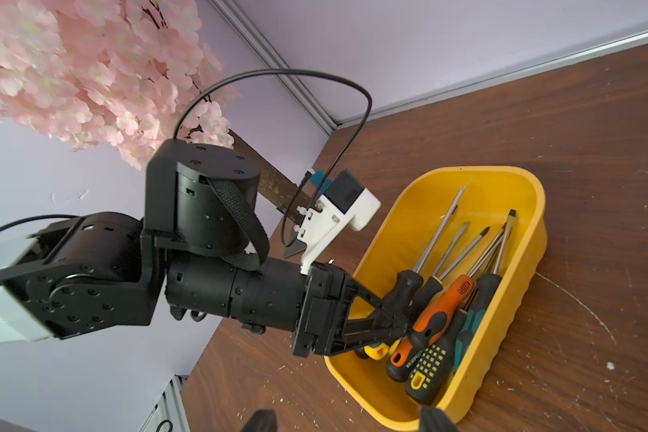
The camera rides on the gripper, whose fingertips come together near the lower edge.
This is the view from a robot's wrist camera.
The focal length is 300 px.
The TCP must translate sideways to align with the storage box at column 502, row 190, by 6.8 inches right.
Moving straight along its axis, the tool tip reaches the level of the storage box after 9.6 inches.
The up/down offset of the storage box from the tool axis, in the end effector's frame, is 0.3 inches up.
